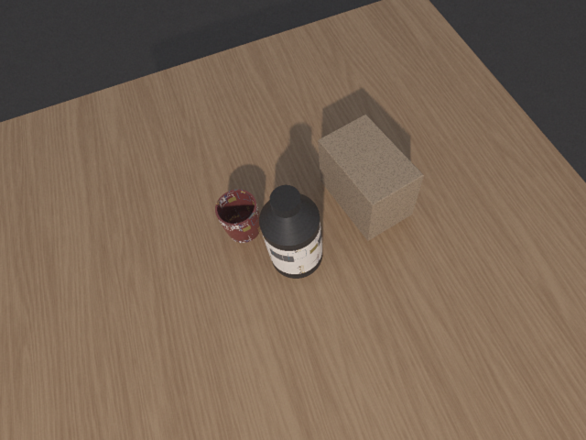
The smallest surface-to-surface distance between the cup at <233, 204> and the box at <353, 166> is 9 centimetres.
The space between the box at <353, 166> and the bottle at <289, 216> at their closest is 5 centimetres.
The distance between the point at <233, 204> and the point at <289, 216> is 15 centimetres.
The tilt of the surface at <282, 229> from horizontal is 54 deg.
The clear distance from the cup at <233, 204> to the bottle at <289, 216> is 2 centimetres.
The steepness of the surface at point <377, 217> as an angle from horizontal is 90 deg.
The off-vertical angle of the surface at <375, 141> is 90 deg.
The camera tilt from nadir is 29 deg.
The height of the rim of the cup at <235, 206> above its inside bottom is 4 centimetres.
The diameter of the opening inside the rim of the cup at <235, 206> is 4 centimetres.
